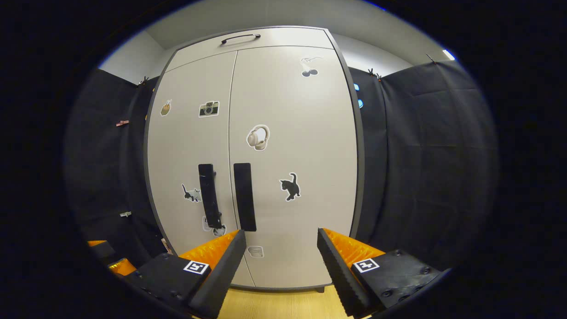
camera distance: the surface at column 231, row 73 less than the surface at column 393, row 190?
A. Yes B. No
A. Yes
Can you estimate how far the surface at column 231, row 73 is from the surface at column 351, row 165?
A. 54 inches B. 13 inches C. 27 inches
B. 13 inches
Determine the distance from the surface at column 335, row 220 to the surface at column 283, row 182.
A. 3 inches B. 6 inches
B. 6 inches
Estimate the camera's range to the surface at column 328, row 104.
A. 10 inches B. 6 inches
A. 10 inches
i need the depth for the surface at column 283, row 182
A. 5 inches B. 11 inches C. 1 inch D. 3 inches
B. 11 inches
please estimate depth for the surface at column 319, row 263
A. 6 inches B. 11 inches
B. 11 inches
